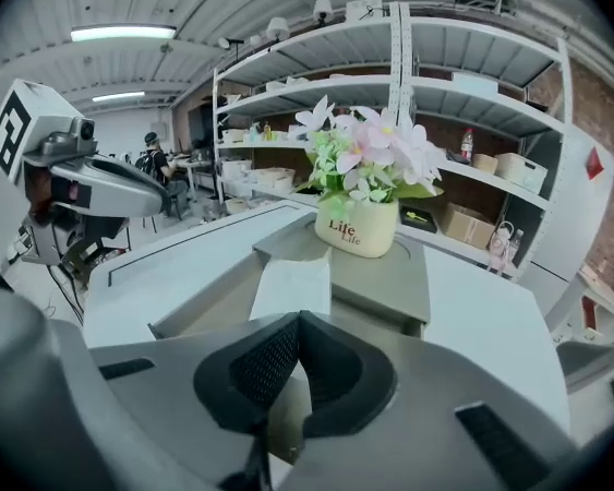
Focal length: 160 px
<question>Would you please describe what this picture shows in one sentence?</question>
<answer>A gripper with dark finger pads faces a white table holding a cream pot of pink and white flowers, with storage shelves and a seated person in the workshop-like room behind.</answer>
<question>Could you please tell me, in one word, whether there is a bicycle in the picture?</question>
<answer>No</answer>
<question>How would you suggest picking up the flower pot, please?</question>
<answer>Please grip the pot gently by its sides and keep it upright, taking care not to crush the flowers.</answer>
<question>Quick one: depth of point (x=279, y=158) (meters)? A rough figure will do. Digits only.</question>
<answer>1.9</answer>
